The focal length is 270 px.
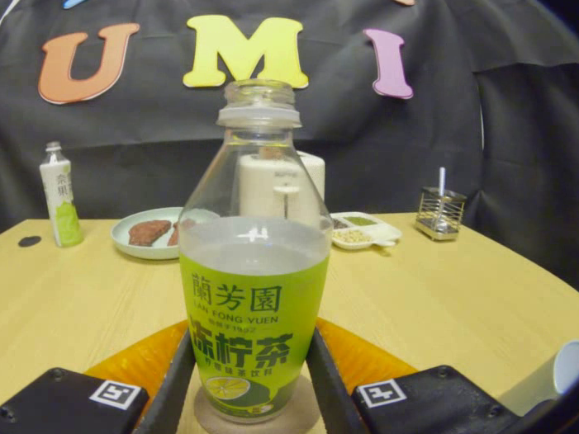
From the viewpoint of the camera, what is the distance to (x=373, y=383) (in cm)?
7.0

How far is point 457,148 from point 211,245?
3.296ft

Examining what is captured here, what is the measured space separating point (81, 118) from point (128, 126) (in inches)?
5.67

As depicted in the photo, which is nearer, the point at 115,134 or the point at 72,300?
the point at 72,300

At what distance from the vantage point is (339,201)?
74.3 centimetres

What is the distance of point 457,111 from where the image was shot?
29.82 inches

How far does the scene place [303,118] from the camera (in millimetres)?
649

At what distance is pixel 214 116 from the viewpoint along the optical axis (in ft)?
1.912

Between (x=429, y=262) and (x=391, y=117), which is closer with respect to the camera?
(x=429, y=262)

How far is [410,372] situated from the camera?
0.262ft

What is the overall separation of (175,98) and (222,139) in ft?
0.563

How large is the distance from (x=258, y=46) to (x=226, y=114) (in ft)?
2.190

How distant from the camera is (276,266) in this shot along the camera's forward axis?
86mm

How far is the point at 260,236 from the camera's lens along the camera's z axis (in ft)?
0.284

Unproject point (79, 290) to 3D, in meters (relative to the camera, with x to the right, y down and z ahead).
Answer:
(-0.268, 0.112, 0.253)

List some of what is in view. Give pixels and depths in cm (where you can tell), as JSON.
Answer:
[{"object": "round brown coaster", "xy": [258, 423]}, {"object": "pale cup", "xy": [567, 365]}, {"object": "wire holder", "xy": [438, 213]}, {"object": "small white-and-green bottle", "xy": [61, 197], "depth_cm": 32.8}, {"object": "orange mat", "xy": [135, 364], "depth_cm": 7.9}, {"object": "white paper roll", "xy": [314, 172]}]

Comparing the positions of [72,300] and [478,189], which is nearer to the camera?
[72,300]

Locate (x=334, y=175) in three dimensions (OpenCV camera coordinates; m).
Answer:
(0.124, -0.130, 0.716)
